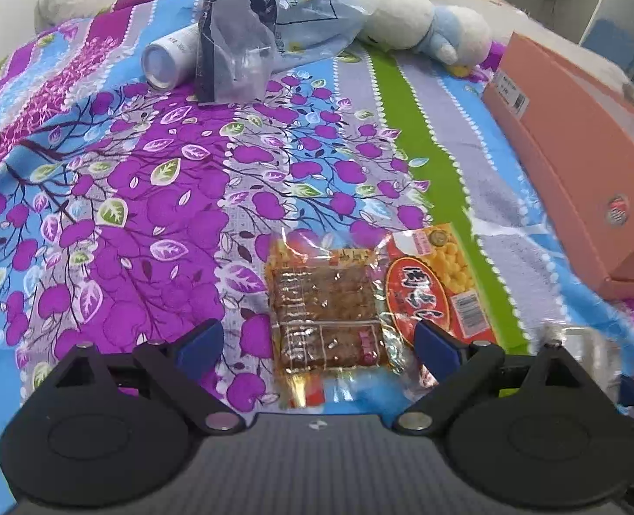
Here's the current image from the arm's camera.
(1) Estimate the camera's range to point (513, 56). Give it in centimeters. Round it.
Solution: about 29 centimeters
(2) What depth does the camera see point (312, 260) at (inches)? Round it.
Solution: about 7 inches
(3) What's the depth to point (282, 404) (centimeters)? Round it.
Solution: about 14 centimeters
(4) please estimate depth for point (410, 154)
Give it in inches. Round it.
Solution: about 10 inches
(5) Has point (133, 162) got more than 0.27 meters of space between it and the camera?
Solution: no
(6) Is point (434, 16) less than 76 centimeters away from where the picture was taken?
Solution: yes
